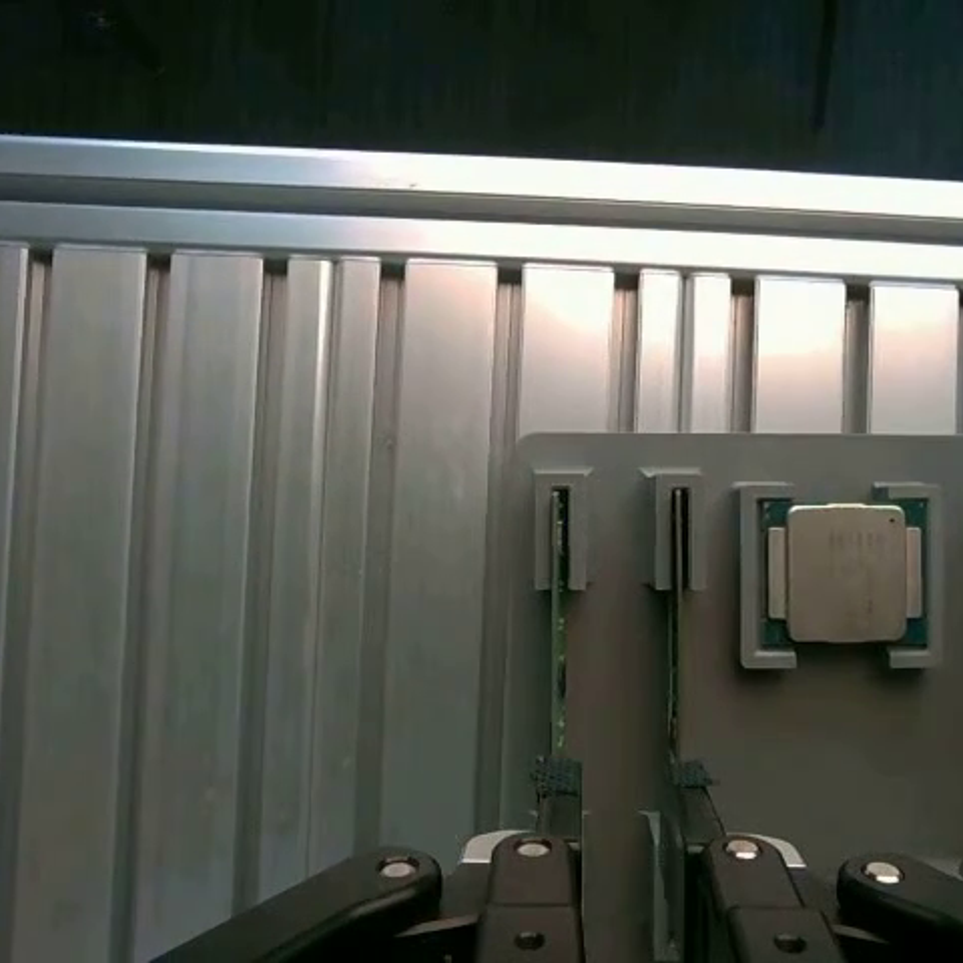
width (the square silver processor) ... 38 mm
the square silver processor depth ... 246 mm
